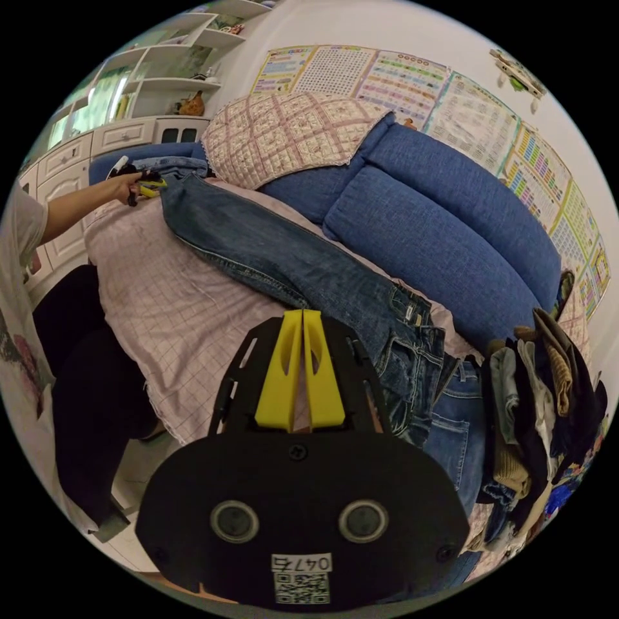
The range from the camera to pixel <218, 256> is 0.470 metres.
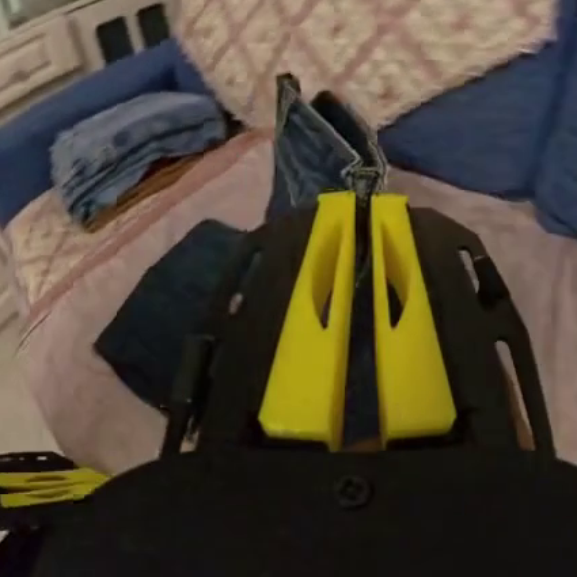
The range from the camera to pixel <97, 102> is 1.193 metres.
